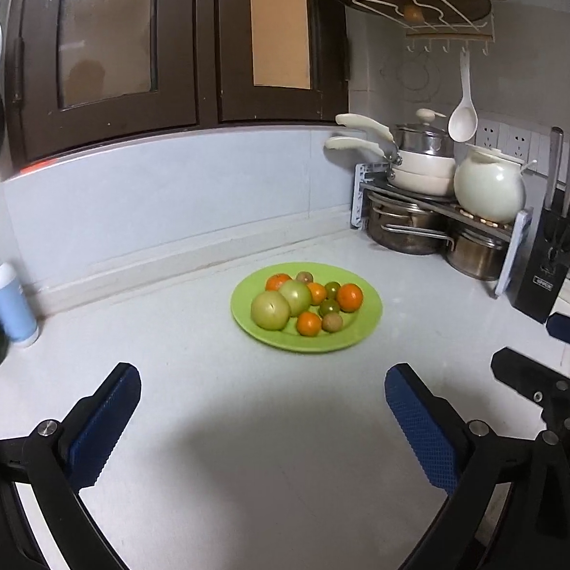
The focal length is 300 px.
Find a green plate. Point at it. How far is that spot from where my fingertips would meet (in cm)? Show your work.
Where the fingertips would meet: at (262, 358), depth: about 13.1 cm
Green plate: at (358, 324), depth: about 38.3 cm
Ahead = object depth - fingertip depth = 38.3 - 13.1 = 25.2 cm
Right of the fingertips: about 12.9 cm
Down from the fingertips: about 2.4 cm
Straight-line distance = sqrt(ahead^2 + right^2 + down^2) = sqrt(25.2^2 + 12.9^2 + 2.4^2) = 28.4 cm
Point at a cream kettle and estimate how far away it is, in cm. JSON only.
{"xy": [490, 191], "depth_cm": 38.7}
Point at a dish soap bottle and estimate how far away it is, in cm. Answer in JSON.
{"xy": [12, 295], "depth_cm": 31.8}
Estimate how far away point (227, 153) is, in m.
0.501
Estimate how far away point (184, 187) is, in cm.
48.9
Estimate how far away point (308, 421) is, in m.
0.274
